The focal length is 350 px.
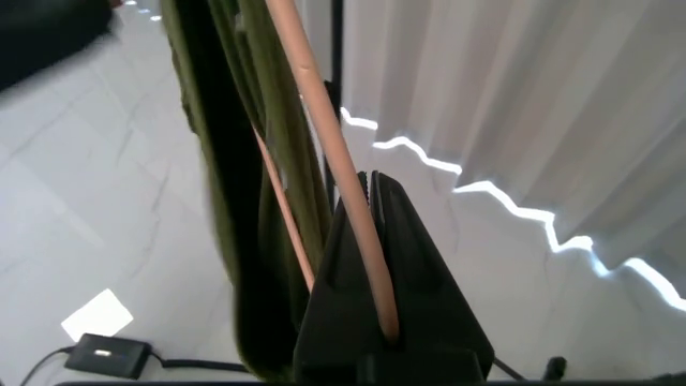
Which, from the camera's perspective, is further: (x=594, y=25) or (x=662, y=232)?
(x=662, y=232)

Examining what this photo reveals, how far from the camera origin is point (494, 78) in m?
1.104

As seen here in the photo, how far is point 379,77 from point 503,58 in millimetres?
491

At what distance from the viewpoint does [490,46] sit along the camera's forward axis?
106.1 cm

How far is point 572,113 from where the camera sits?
101.4 cm

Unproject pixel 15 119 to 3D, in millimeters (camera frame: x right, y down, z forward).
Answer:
(-1596, -359, 1654)

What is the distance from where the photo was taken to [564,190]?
3.927ft

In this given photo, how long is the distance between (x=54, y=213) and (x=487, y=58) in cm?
168.2

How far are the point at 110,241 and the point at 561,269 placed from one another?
5.394 ft

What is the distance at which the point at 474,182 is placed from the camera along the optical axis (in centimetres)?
141.5

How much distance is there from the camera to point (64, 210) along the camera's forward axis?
1.337 metres

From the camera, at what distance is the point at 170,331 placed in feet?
3.489

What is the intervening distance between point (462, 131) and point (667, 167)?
0.606 metres

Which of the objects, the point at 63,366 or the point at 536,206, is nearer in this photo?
the point at 63,366

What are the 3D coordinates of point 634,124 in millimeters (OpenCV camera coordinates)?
(798, -186, 927)

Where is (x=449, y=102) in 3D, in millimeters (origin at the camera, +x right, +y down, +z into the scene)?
(401, -337, 1278)

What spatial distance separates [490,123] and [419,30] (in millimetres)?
408

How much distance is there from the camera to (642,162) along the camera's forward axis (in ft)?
3.120

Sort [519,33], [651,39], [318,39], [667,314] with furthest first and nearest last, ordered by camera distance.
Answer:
[318,39] → [667,314] → [519,33] → [651,39]

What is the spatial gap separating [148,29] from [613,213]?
2.737 m

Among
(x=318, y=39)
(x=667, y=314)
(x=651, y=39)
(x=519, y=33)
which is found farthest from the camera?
(x=318, y=39)

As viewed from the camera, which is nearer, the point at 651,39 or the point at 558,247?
the point at 651,39

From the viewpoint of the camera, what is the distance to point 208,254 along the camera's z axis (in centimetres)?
125.5
